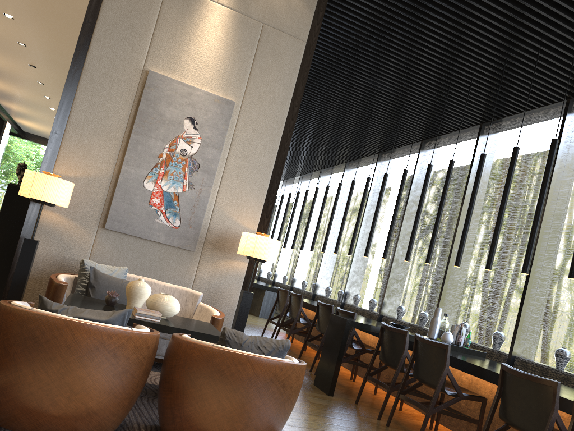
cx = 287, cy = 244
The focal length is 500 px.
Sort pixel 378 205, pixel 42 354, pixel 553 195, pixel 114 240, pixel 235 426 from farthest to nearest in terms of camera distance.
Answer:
pixel 378 205
pixel 553 195
pixel 114 240
pixel 235 426
pixel 42 354

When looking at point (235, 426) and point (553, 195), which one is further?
point (553, 195)

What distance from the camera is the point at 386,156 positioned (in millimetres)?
10271

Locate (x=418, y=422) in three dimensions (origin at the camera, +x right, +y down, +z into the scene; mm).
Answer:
(1240, 1677, 4682)

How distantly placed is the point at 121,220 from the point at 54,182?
2.39ft

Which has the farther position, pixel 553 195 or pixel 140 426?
pixel 553 195

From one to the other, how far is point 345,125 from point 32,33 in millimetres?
6467

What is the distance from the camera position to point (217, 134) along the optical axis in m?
4.76

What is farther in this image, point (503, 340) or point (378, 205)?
point (378, 205)

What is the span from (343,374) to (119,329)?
444cm

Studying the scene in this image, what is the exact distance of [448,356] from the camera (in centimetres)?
391

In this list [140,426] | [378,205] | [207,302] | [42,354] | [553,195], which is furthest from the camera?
[378,205]

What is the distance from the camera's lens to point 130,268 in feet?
15.0

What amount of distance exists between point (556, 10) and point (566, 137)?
6.49 ft

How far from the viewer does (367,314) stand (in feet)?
30.0

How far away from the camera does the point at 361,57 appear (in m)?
6.32

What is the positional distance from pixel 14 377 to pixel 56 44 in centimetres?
978

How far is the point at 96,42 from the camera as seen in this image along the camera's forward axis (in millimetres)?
4410

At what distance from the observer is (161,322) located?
3.26 meters

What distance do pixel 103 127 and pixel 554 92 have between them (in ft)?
16.8

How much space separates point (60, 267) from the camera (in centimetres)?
436

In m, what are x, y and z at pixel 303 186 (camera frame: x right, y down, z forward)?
(0.47, -1.68, 14.17)

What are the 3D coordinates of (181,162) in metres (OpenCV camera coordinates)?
(-0.99, -0.77, 4.65)
